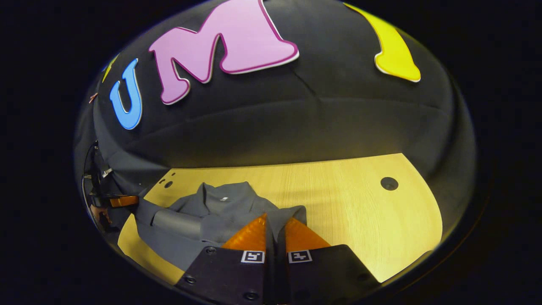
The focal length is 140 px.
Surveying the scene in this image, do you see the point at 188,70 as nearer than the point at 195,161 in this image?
Yes

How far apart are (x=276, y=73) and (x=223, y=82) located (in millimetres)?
112

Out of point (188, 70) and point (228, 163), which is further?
point (228, 163)

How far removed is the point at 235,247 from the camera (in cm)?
7.2

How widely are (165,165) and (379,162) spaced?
38.25 inches

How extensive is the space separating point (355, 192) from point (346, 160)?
142 millimetres

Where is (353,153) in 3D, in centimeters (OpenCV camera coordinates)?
(25.3, -0.9, 36.6)

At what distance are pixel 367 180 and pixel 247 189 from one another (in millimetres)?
339

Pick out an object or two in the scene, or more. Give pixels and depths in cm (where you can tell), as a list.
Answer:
- table (359, 203): 24.4 cm
- garment (203, 220)

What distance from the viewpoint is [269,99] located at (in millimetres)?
265

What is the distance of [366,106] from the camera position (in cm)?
23.7

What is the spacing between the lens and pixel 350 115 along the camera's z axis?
0.267m

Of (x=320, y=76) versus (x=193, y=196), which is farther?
(x=193, y=196)

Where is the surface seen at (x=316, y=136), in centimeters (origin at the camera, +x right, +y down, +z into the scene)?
(11.8, -5.9, 33.6)

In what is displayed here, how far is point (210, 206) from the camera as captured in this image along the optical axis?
342mm

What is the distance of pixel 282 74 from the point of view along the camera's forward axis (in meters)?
0.217

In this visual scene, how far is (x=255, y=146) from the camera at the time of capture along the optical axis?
15.24 inches

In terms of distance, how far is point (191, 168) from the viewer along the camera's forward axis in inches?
22.71
